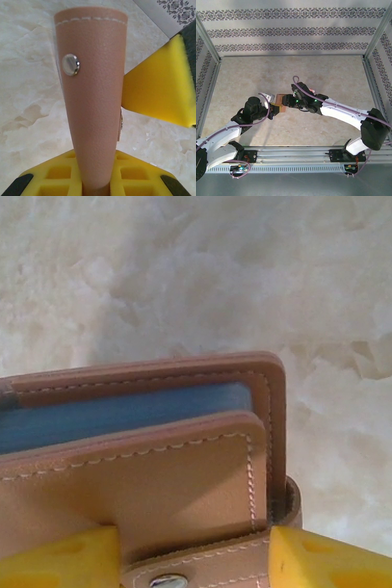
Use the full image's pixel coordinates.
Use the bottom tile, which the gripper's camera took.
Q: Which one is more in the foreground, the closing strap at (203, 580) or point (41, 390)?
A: Point (41, 390).
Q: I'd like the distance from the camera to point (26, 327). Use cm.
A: 44 centimetres.
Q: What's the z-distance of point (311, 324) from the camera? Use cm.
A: 24 centimetres.
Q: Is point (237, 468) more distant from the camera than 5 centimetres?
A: Yep.
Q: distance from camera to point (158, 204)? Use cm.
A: 33 centimetres.
